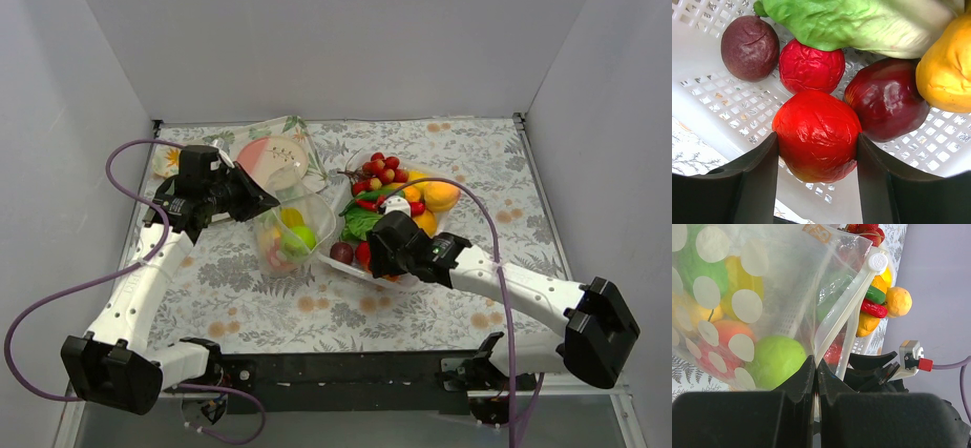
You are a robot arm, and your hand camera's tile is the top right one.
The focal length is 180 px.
Work out whether the red fruit near column 817, row 126 or the spot at pixel column 835, row 47 is the more distant one.
The spot at pixel column 835, row 47.
Work out whether the spot at pixel column 745, row 109 or the spot at pixel column 753, row 145 is the more distant one.
The spot at pixel column 745, row 109.
Work out whether the spot at pixel column 740, row 23 or the spot at pixel column 924, row 25 is the more distant one.
The spot at pixel column 740, row 23.
Work out whether the spot at pixel column 756, row 93 or the spot at pixel column 832, row 20 is the more distant one.
The spot at pixel column 756, row 93.
If I drew a straight line from the red fruit near column 817, row 126 to the spot at pixel column 753, row 145, how long would it be, in centimetres?
6.6cm.
Between the spot at pixel column 740, row 23 and the spot at pixel column 756, row 93, how far is it, in centimetres?
7.0cm.
